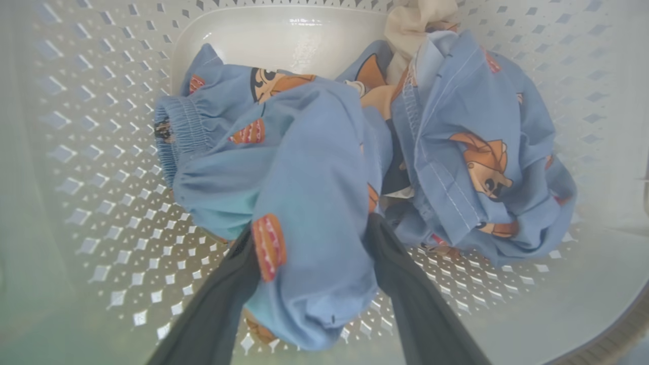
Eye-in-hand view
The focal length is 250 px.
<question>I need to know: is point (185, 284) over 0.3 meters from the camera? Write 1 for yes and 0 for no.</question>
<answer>0</answer>
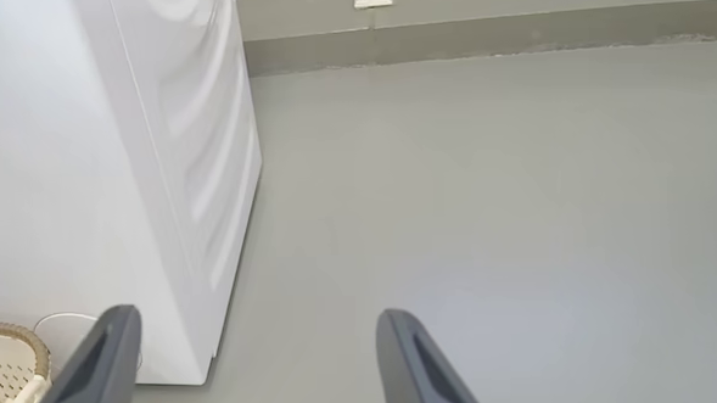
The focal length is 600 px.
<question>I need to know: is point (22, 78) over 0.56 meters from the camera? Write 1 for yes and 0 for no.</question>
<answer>0</answer>
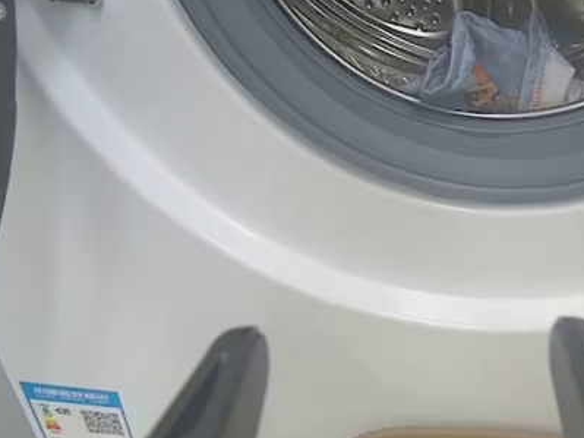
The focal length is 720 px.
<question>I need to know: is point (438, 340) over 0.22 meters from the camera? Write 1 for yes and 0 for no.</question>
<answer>1</answer>
